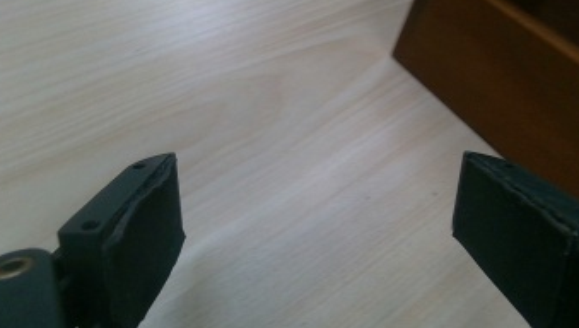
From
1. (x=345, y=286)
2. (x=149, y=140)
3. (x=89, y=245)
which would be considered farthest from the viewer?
(x=149, y=140)

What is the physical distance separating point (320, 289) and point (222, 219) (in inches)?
1.68

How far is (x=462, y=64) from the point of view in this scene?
0.155m

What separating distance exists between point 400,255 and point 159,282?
0.290ft

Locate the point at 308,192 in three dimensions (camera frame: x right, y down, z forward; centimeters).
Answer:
(0.7, 1.1, 14.6)

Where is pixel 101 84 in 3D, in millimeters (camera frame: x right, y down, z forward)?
(-85, -36, 164)

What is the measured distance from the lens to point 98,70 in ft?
0.548

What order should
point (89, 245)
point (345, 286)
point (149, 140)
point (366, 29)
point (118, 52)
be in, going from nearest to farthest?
point (89, 245) < point (345, 286) < point (149, 140) < point (118, 52) < point (366, 29)

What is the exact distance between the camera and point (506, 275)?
0.235ft

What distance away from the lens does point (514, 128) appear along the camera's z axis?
14.9 cm

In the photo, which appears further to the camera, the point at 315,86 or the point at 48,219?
the point at 315,86

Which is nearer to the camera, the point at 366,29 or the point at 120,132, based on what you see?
the point at 120,132

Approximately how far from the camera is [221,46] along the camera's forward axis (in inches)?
7.15

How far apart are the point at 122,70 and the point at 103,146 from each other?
4.1 cm

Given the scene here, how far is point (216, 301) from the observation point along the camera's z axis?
0.404 feet

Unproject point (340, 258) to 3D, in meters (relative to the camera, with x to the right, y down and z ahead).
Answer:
(0.018, 0.034, 0.134)

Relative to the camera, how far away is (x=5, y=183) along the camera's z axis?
0.137 m

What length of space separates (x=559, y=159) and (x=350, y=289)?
9.1 cm

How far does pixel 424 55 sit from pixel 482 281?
9.9 centimetres

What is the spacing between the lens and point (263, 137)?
0.158 meters

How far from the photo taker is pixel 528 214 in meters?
0.065

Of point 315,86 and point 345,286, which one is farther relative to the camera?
point 315,86

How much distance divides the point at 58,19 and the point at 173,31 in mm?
58
